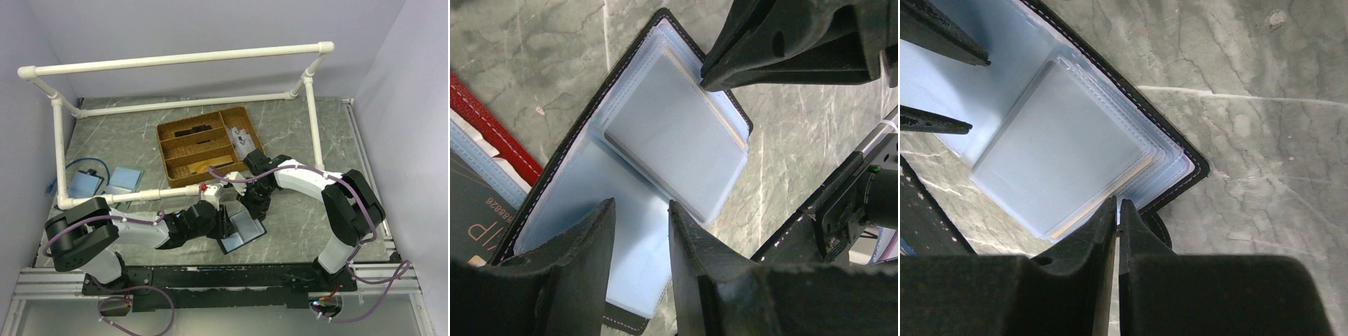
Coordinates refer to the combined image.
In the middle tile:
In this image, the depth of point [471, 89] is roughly 11.5 centimetres.
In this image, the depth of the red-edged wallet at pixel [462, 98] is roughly 10.9 centimetres.
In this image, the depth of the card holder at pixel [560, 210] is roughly 13.6 centimetres.
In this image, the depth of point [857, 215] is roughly 32.6 centimetres.
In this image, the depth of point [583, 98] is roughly 14.5 centimetres.
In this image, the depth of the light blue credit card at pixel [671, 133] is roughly 16.8 centimetres.
